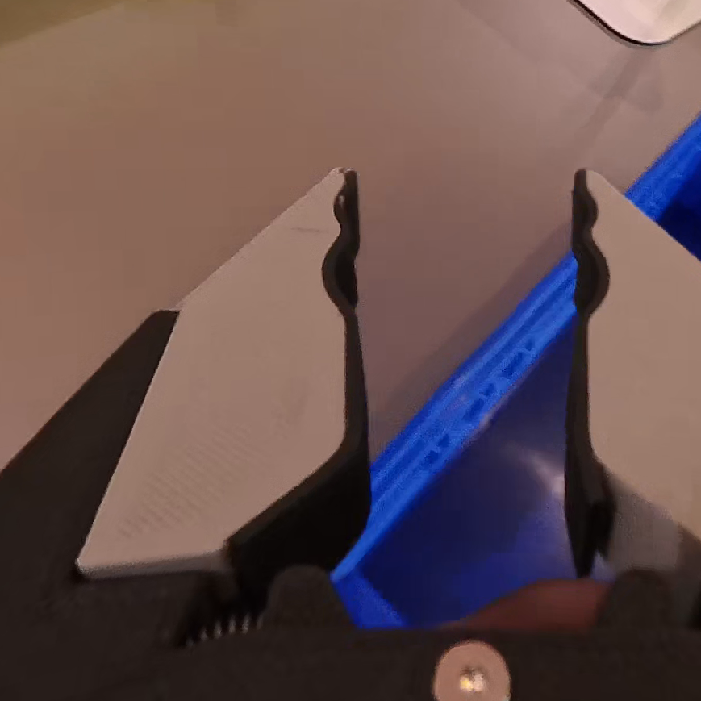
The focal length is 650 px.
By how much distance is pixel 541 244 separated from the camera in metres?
0.329

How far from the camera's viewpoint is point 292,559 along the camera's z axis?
0.075 m

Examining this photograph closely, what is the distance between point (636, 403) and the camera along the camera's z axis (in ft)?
0.248

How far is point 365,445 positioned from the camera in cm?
8.0

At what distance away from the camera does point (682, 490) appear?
67 mm

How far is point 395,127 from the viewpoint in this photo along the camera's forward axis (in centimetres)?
35.4

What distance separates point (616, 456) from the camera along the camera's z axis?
0.071m

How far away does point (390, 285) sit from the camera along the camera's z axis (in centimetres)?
31.8

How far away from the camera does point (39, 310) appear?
308 millimetres
